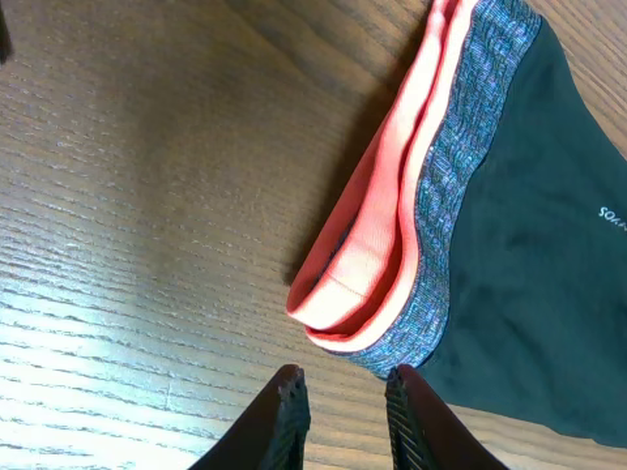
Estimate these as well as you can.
Input: Could you work out the distance between the surface at column 498, row 350 and the surface at column 274, row 42 in cm? Answer in JSON.
Output: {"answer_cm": 19.7}
Input: Is distance camera to the surface at column 112, row 238 smaller than 8cm? Answer in JSON.
Output: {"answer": false}
Input: How far from the camera would you say the surface at column 274, row 42 is in cm? Answer in JSON.
Output: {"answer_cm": 18.7}
Input: The surface at column 314, row 303 or the surface at column 517, row 269: which one is nearer the camera? Answer in JSON.
Output: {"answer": "surface at column 314, row 303"}
Input: Figure out whether the surface at column 498, row 350 or the surface at column 140, row 289 is nearer the camera. Answer in JSON.
Output: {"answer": "surface at column 140, row 289"}
Input: Say how far the surface at column 314, row 303 is from the surface at column 140, row 289. [cm] Answer in JSON.
Output: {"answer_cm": 7.2}
